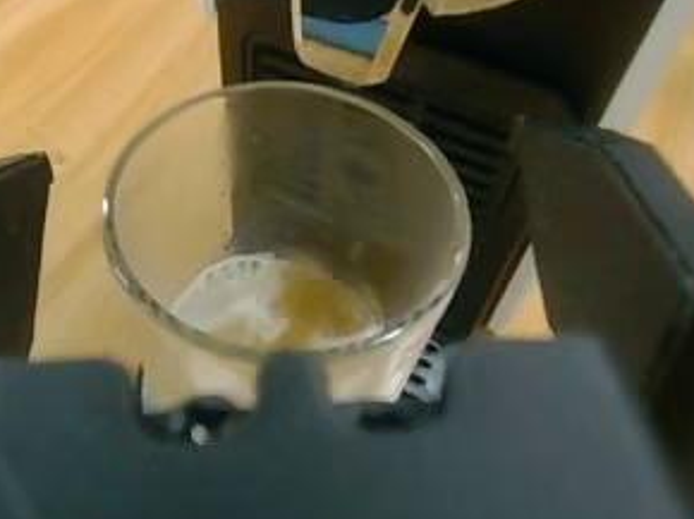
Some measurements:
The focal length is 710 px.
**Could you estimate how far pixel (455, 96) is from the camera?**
~15.1 centimetres

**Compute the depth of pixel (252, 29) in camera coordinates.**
~16.0 centimetres

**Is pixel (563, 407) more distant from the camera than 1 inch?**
yes

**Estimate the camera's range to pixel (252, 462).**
~5.1 centimetres

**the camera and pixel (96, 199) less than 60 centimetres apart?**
yes

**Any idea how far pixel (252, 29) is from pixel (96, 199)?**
~13.4 centimetres

